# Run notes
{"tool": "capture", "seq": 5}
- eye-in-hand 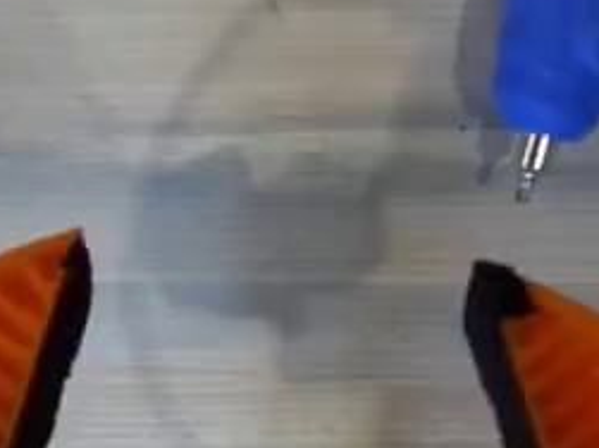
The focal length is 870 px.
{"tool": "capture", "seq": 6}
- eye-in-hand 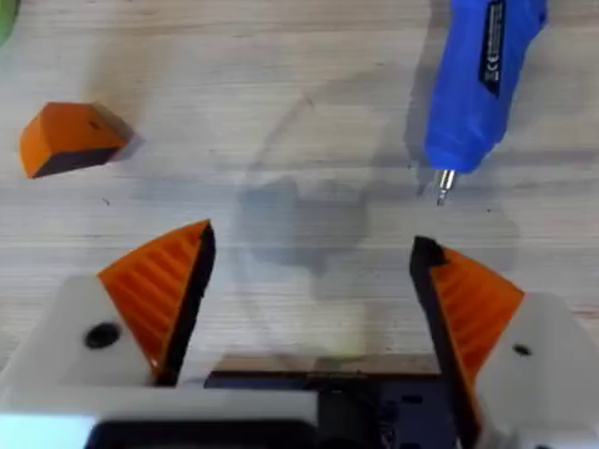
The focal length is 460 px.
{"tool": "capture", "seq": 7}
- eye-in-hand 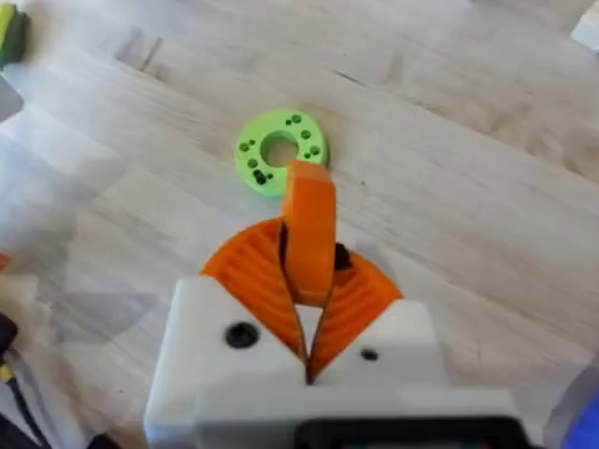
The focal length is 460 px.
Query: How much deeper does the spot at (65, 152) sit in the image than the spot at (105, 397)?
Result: Depth difference is 0.074 m.
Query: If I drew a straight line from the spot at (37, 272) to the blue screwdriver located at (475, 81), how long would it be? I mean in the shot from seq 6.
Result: Approximately 0.331 m.
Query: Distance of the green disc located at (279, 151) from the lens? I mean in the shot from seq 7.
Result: I'd estimate 0.446 m.
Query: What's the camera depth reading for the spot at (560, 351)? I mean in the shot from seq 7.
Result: Roughly 0.365 m.
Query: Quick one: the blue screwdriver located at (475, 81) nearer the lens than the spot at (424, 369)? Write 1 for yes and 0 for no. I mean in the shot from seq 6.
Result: 1
